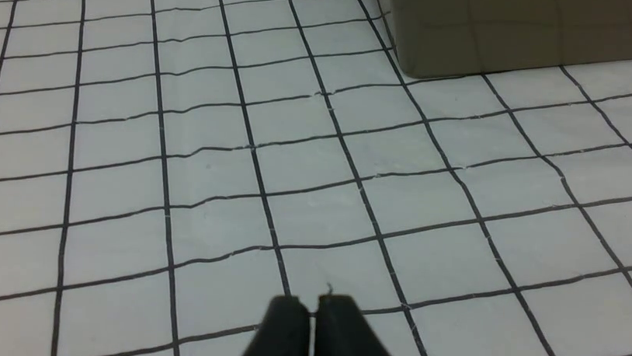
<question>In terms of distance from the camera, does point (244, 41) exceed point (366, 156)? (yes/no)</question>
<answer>yes</answer>
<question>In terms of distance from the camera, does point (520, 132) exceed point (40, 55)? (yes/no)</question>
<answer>no</answer>
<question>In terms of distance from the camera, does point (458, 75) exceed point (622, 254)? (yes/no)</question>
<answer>yes</answer>
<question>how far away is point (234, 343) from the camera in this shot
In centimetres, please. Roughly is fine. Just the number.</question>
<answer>28</answer>
